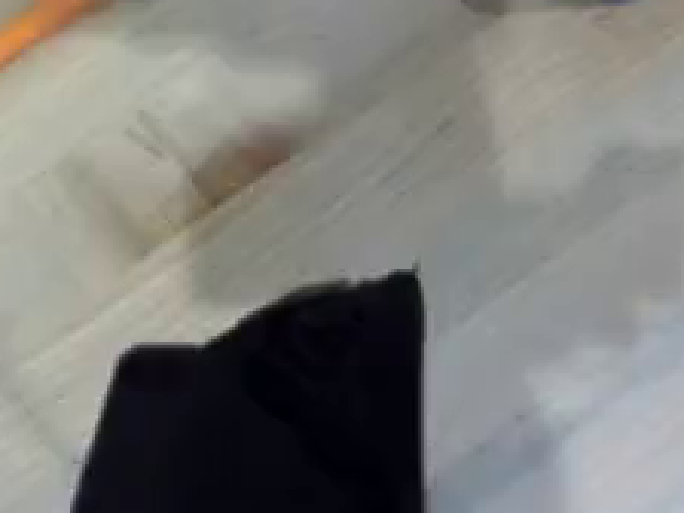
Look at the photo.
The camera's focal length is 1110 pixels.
| estimated depth of the point at (603,138) (cm) | 44 |
| the point at (35,187) distance from lens (cm) | 42 |
| the point at (627,157) depth (cm) | 44 |
| the point at (325,157) z distance from camera (cm) | 43 |
| the point at (563,221) to the point at (138,245) dist (cm) | 17 |
